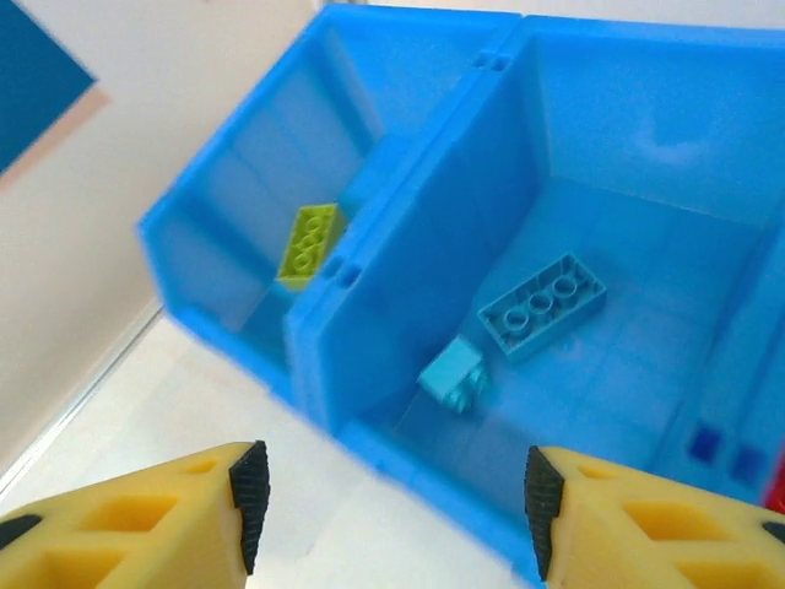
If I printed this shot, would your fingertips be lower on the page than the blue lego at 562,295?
yes
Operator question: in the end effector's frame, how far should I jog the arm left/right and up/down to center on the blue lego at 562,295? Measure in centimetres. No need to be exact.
9 centimetres right and 5 centimetres down
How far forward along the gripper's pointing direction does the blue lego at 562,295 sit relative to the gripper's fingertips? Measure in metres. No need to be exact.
0.17 metres
